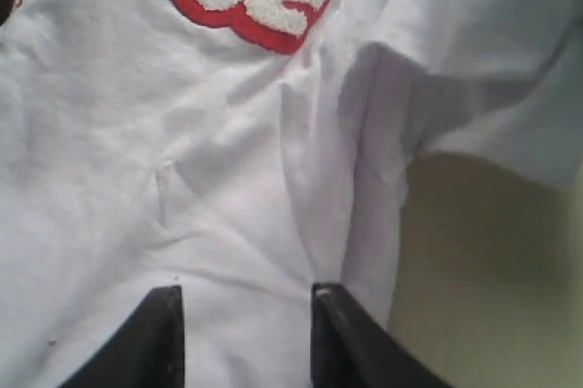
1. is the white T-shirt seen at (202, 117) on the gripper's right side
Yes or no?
No
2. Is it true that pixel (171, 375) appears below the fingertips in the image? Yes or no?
Yes
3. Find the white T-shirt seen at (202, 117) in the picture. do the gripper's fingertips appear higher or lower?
Lower
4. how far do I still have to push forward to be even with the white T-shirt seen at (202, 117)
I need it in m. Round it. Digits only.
0.16
